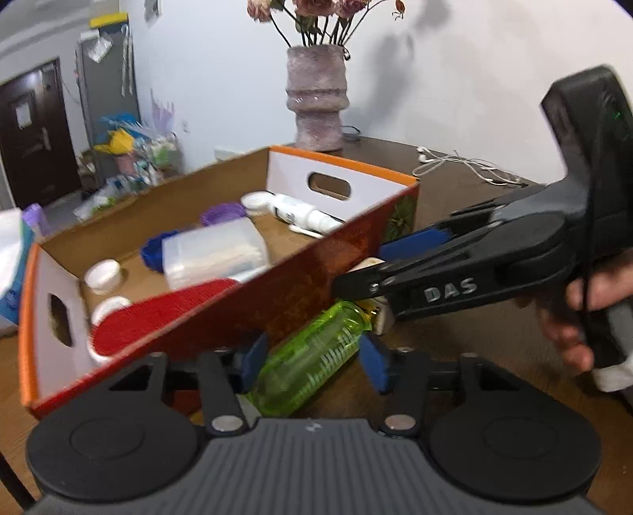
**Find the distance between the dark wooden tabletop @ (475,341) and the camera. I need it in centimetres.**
19.1 centimetres.

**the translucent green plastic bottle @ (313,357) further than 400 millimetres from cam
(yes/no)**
no

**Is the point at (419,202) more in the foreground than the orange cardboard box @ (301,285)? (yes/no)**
no

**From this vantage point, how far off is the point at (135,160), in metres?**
It's roughly 1.881 metres from the lens.

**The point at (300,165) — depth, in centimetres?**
The camera is 35.7 centimetres from the point at (300,165).

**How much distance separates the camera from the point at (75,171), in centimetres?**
The point at (75,171) sits about 307.9 centimetres away.

